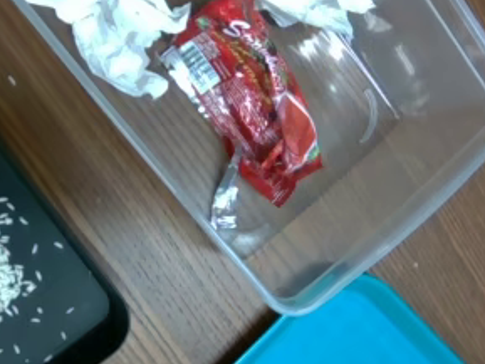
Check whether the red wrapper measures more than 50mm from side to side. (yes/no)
yes
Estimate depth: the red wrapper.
346mm
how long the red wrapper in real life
127mm
